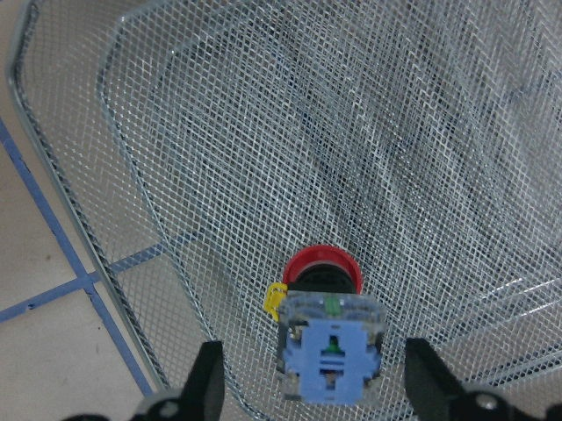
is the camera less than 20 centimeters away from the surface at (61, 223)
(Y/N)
N
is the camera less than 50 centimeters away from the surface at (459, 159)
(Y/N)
Y
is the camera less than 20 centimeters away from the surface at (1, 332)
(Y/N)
N
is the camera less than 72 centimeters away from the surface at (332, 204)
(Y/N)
Y
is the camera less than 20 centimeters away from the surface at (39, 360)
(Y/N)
N
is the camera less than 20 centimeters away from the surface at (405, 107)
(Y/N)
N
